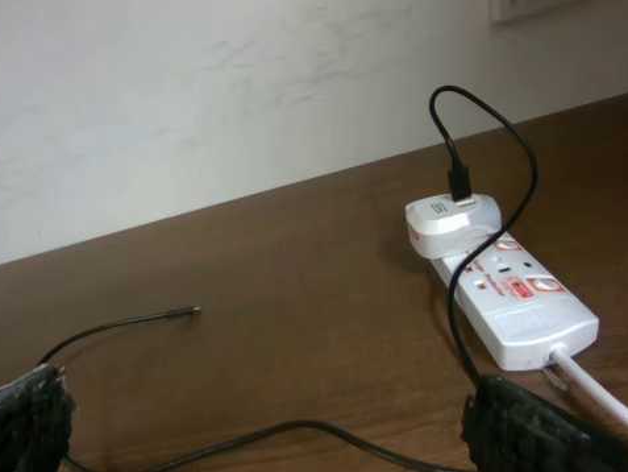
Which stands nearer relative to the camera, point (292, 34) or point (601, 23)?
point (292, 34)

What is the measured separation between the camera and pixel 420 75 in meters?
0.57

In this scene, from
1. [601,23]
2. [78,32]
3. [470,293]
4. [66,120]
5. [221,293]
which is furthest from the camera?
[601,23]

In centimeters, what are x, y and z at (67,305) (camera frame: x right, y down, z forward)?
(-28.9, 8.1, 47.4)

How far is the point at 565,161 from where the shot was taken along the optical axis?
50.9cm

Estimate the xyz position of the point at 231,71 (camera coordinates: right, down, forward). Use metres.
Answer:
(-0.106, -0.209, 0.535)

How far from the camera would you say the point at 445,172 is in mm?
549

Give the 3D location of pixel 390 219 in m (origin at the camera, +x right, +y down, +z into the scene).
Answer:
(0.083, -0.018, 0.482)

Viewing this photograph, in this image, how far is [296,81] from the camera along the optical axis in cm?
55.2

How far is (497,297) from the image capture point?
0.31 metres

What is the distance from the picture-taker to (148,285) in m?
0.47

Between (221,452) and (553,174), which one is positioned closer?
(221,452)

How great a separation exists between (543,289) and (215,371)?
25.0 centimetres

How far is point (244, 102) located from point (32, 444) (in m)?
0.53

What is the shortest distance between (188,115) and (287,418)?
1.364 ft

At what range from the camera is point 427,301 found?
1.184 feet

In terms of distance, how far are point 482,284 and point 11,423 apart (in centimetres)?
31.2

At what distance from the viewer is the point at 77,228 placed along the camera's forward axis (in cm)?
61.1

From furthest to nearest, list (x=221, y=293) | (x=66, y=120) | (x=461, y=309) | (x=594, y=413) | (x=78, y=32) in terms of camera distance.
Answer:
(x=66, y=120) > (x=78, y=32) > (x=221, y=293) > (x=461, y=309) > (x=594, y=413)

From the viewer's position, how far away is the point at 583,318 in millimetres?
284

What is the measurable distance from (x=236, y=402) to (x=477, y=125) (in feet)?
1.67

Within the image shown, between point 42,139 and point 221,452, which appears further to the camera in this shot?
point 42,139

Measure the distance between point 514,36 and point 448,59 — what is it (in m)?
0.09
